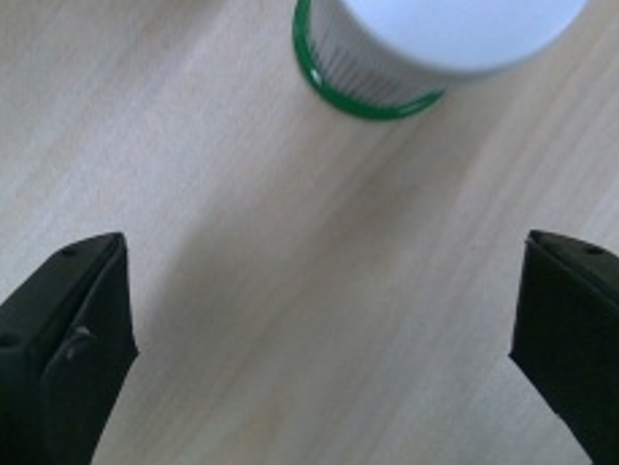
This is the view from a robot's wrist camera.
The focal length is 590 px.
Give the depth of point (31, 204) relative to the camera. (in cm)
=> 12.8
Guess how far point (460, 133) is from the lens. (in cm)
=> 14.0
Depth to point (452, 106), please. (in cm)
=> 13.9
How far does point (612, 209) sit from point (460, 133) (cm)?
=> 4.2
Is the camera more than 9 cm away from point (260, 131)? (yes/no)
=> Yes
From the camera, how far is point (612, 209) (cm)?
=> 14.6
